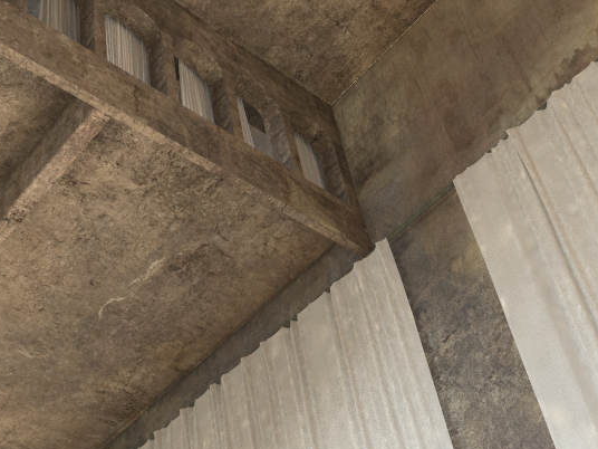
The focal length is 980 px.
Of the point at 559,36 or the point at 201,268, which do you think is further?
the point at 201,268

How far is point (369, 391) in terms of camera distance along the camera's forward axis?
32.4 feet

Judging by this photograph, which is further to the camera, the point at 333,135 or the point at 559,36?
the point at 333,135

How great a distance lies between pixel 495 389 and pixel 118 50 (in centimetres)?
532

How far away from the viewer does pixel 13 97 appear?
9.58 m

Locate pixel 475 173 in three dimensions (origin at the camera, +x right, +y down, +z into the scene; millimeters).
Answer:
(1802, -511, 10086)

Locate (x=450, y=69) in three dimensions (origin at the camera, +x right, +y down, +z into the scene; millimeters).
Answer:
(1733, -1763, 11431)

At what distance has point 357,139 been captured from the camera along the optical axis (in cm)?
1225

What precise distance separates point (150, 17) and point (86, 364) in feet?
14.7

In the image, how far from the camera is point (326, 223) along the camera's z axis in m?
10.7

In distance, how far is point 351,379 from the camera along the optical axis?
33.3 ft

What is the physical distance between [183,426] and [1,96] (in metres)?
4.76

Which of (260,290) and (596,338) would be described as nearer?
(596,338)

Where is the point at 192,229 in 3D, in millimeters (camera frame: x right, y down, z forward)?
(-1212, 62, 11145)

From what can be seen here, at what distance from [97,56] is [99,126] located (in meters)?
0.73

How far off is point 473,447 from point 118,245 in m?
4.67

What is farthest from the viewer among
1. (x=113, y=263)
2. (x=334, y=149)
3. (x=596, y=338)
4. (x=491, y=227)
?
(x=334, y=149)

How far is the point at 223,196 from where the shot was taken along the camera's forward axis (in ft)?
35.7

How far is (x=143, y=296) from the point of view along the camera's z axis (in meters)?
11.8

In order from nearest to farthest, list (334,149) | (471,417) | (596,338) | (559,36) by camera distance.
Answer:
(596,338) < (471,417) < (559,36) < (334,149)

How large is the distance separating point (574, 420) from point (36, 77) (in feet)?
19.1

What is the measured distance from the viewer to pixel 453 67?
11399mm

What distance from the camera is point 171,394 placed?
13.0m
